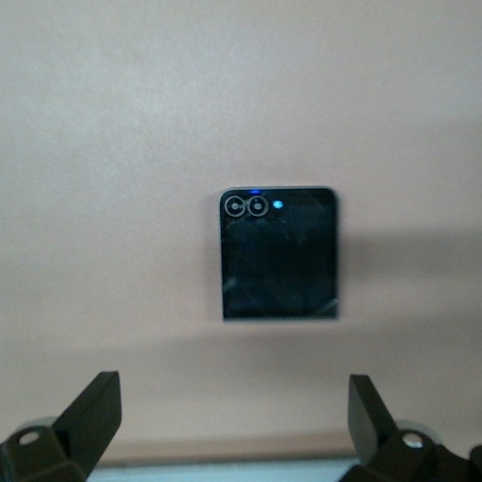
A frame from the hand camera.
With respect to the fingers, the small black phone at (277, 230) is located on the right.
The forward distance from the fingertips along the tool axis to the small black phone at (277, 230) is 7 centimeters.
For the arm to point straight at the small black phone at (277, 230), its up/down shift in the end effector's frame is 6 centimeters up.
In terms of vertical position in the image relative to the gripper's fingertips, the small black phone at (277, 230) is further up.
